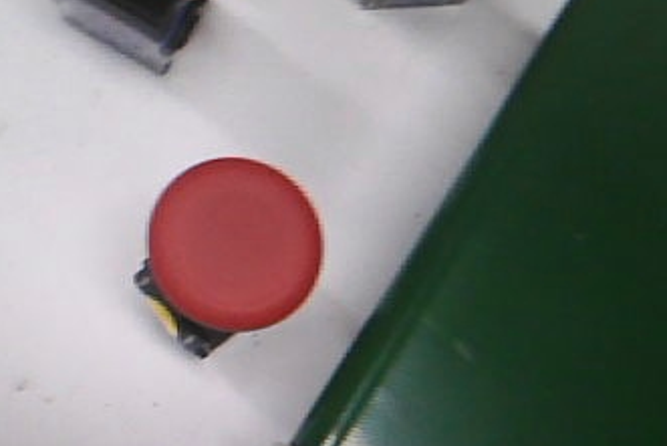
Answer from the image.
i need the depth for the red button at pixel x=236, y=243
=> 21.3 cm
Compared to 2 cm, is the red button at pixel x=236, y=243 wider?
=> yes
